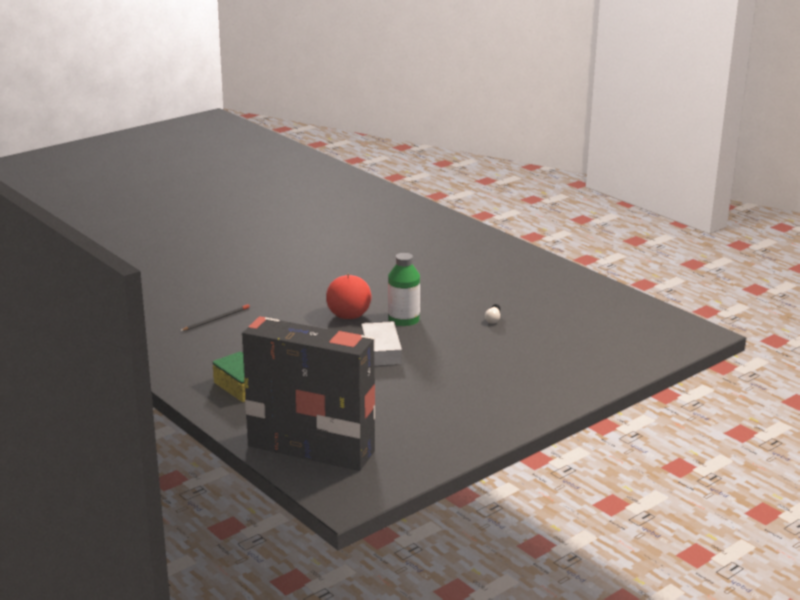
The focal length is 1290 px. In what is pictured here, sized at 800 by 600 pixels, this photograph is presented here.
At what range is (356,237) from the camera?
105.48 inches

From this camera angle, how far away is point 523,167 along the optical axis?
15.740 ft

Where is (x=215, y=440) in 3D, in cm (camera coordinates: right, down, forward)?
(-28.3, 21.5, 197.1)

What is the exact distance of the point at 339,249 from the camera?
2623 millimetres

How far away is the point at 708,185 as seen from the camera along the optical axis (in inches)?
164.68

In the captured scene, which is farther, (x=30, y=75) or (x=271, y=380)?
(x=30, y=75)

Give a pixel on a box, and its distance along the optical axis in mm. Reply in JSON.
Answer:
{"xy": [310, 392], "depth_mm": 1870}

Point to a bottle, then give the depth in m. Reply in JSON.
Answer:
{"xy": [404, 292], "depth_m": 2.288}

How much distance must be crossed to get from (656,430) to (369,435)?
1406 mm

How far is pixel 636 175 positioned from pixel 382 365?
243.8 cm

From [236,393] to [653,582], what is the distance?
3.402ft

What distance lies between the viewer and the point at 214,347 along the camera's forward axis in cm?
224.0

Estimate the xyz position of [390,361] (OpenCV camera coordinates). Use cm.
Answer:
(-1.6, 10.5, 218.7)

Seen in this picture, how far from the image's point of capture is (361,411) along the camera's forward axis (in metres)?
1.858

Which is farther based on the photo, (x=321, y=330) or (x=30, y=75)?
(x=30, y=75)

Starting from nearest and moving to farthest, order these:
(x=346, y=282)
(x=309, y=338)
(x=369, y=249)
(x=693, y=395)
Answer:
(x=309, y=338) < (x=346, y=282) < (x=369, y=249) < (x=693, y=395)

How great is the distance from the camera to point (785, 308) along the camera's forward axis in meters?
3.747

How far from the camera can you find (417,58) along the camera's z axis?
16.036 ft

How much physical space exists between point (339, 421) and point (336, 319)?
489 mm
